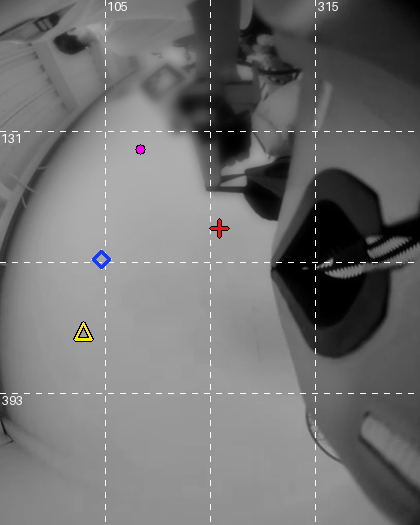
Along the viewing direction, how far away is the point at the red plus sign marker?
774 mm
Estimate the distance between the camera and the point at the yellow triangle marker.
591 mm
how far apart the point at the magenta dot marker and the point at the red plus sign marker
1009 mm
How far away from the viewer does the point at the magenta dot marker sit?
1059 mm
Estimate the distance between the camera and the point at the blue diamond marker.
726 mm
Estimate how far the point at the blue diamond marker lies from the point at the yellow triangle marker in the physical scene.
388 mm
